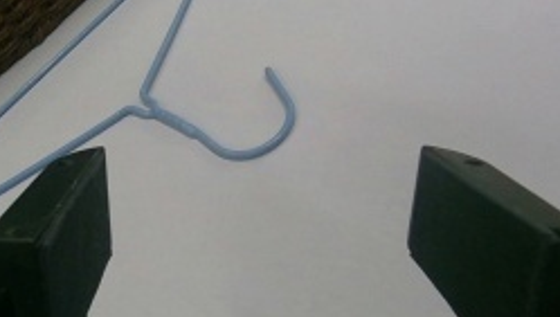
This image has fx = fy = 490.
<question>Let me know the depth of the spot at pixel (552, 178).
Options: 32 centimetres | 21 centimetres</question>
<answer>21 centimetres</answer>
<question>Let me know the depth of the spot at pixel (230, 129).
Options: 26 centimetres | 57 centimetres</question>
<answer>26 centimetres</answer>
<question>Let me know the depth of the spot at pixel (313, 300).
Options: 12 centimetres | 4 centimetres | 20 centimetres | 7 centimetres</question>
<answer>20 centimetres</answer>
<question>Let me know the depth of the spot at pixel (230, 10).
Options: 310 centimetres | 69 centimetres | 32 centimetres | 146 centimetres</question>
<answer>32 centimetres</answer>
<question>Let me know the depth of the spot at pixel (527, 52).
Options: 16 centimetres | 25 centimetres</question>
<answer>25 centimetres</answer>
<question>Let me know the depth of the spot at pixel (392, 212).
Options: 21 centimetres | 73 centimetres | 39 centimetres | 11 centimetres</question>
<answer>21 centimetres</answer>
